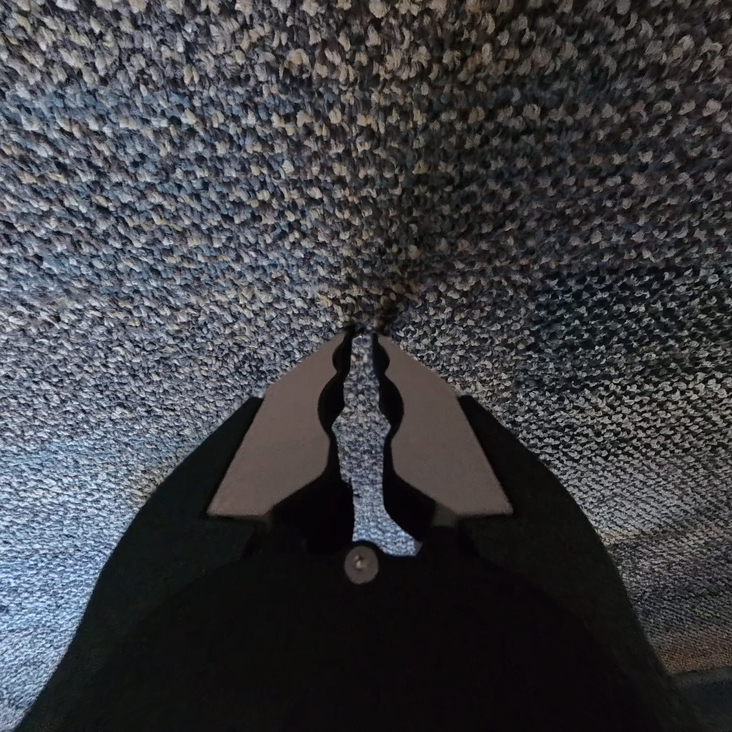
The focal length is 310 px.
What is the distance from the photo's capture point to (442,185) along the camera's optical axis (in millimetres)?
125

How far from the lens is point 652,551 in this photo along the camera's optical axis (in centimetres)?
29.8

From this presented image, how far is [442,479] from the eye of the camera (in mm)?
70

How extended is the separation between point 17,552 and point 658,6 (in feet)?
1.456

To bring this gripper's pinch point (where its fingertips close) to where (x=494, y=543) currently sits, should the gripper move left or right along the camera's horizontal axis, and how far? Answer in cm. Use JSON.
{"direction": "right", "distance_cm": 2.4}

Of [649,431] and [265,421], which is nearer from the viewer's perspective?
[265,421]

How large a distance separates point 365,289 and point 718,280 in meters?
0.181

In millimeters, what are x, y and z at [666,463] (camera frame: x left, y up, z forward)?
(-225, -73, 230)

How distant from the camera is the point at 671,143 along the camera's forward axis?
0.406ft

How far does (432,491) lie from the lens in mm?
68

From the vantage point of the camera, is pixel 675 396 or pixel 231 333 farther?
pixel 675 396

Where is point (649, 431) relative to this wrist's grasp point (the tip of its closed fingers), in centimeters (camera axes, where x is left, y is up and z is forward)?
(-19.4, -5.9, 5.8)

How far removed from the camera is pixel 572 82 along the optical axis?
11.2 centimetres

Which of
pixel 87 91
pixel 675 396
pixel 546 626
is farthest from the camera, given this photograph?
pixel 675 396

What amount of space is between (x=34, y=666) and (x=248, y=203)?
0.505 meters

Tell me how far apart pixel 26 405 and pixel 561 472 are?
0.331m

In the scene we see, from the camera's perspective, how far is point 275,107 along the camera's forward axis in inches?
4.26

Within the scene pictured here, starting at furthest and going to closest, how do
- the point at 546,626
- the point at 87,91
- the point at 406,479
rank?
the point at 87,91 → the point at 406,479 → the point at 546,626

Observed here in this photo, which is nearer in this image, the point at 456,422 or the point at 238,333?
the point at 456,422

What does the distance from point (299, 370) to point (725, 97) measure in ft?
0.629

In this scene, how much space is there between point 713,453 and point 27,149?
16.56 inches

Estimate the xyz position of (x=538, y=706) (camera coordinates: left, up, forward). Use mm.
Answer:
(-22, -42, 38)

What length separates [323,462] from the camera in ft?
0.243

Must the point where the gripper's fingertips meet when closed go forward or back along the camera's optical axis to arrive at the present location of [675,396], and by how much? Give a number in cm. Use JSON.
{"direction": "forward", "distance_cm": 4.3}

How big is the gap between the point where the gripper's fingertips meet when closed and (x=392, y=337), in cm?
1.4

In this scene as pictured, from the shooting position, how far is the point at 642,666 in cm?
4.4

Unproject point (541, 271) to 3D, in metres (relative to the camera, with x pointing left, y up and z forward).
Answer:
(-0.084, 0.045, 0.147)
